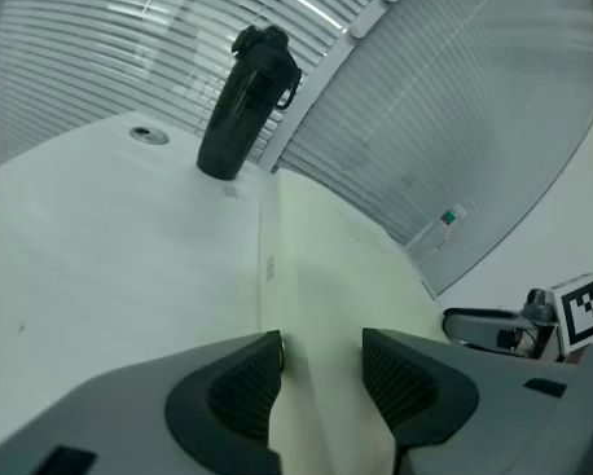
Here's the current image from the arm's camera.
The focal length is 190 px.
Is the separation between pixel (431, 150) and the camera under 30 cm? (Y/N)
N.

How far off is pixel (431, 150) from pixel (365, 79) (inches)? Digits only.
10.4

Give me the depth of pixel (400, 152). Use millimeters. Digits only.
436

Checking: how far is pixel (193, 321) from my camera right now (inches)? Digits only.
5.1

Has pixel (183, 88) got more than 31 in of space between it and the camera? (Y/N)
N.

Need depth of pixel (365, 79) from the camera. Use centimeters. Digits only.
33.1

